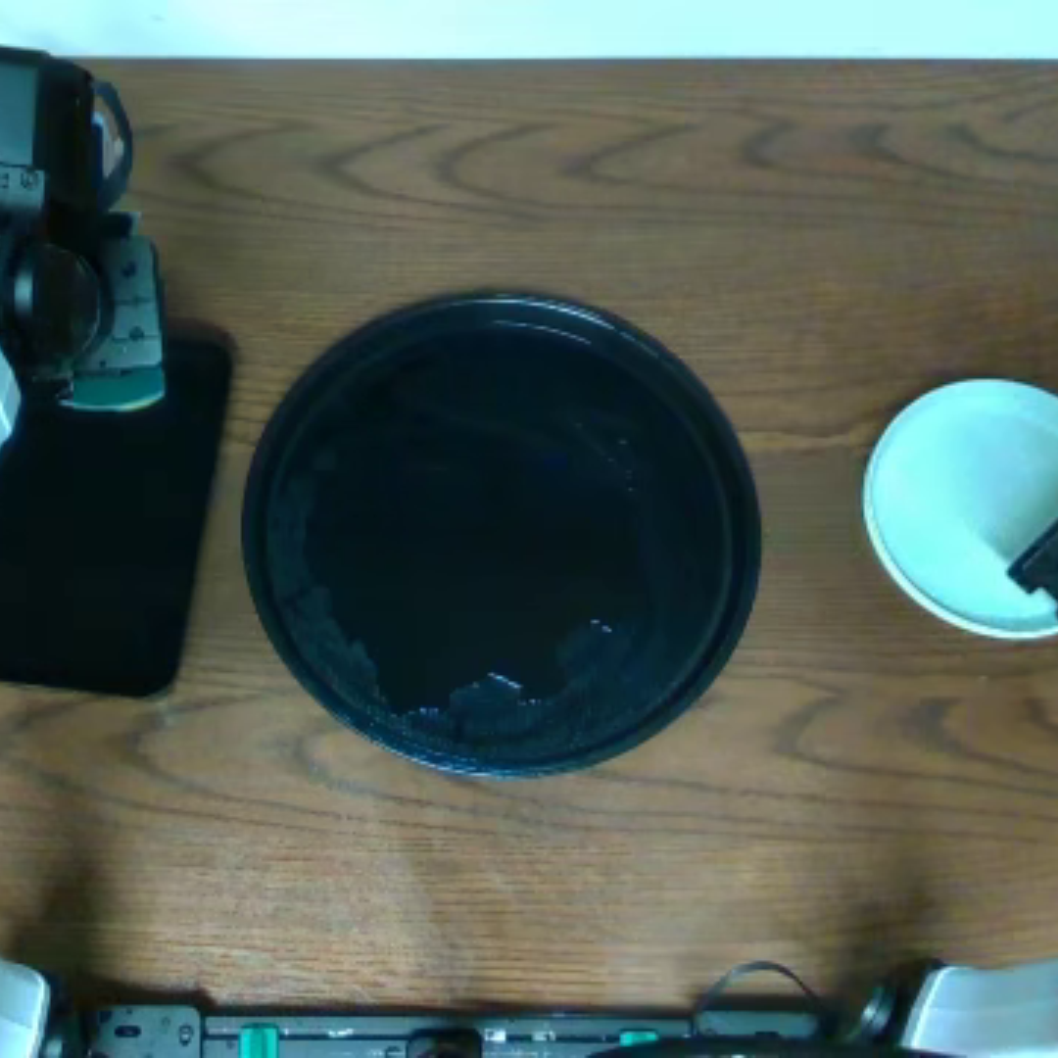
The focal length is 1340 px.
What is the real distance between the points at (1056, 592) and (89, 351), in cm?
57.0
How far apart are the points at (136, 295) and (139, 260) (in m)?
0.02
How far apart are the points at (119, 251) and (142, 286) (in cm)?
2.1
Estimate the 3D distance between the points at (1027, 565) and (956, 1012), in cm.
28.0
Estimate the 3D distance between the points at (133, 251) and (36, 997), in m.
0.38
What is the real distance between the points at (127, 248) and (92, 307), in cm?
5.5
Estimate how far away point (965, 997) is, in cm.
64.4
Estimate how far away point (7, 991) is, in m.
0.65
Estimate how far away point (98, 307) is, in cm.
64.4
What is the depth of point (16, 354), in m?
0.51
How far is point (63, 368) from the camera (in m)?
0.68
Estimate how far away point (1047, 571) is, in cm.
78.8
